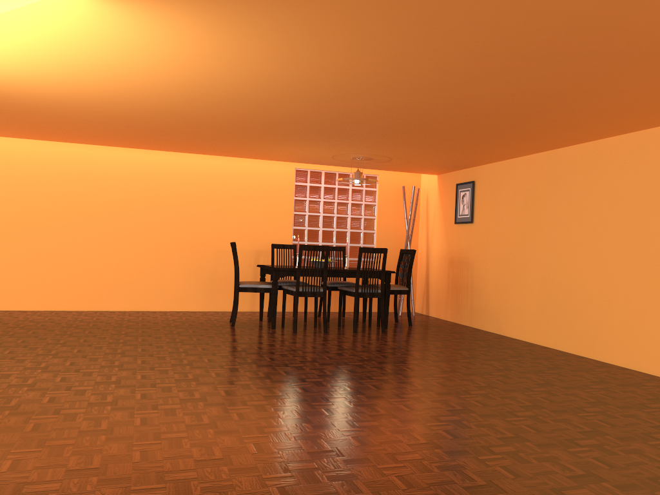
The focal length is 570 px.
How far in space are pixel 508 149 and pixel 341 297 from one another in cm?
209

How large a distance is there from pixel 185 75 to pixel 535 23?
186 centimetres

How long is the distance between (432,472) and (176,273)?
487 centimetres

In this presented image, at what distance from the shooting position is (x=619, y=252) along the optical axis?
4249 millimetres

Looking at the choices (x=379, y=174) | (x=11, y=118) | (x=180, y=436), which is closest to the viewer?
(x=180, y=436)

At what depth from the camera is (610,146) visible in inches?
172

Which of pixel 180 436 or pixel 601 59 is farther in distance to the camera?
pixel 601 59

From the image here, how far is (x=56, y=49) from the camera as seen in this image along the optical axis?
9.36 feet

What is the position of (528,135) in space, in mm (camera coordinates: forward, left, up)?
(4432, -1537, 867)

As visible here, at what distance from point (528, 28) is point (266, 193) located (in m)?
4.64

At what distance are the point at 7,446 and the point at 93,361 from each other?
1531 millimetres

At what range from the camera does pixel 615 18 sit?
7.24 feet

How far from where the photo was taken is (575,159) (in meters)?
4.72

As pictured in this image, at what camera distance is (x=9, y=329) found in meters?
4.74

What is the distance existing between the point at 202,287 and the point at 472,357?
132 inches

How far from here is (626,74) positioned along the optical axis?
2.87 meters

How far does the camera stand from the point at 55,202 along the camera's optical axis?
6.01 meters

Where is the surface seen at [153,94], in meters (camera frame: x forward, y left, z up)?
(3.65, 1.12, 0.98)

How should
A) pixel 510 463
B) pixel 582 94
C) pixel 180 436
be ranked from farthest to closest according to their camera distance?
pixel 582 94 > pixel 180 436 > pixel 510 463

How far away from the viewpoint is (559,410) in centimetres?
291

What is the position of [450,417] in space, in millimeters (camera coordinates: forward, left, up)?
(2711, -573, -809)

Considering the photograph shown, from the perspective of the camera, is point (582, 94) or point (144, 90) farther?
point (144, 90)

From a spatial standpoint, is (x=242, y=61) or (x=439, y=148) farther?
(x=439, y=148)
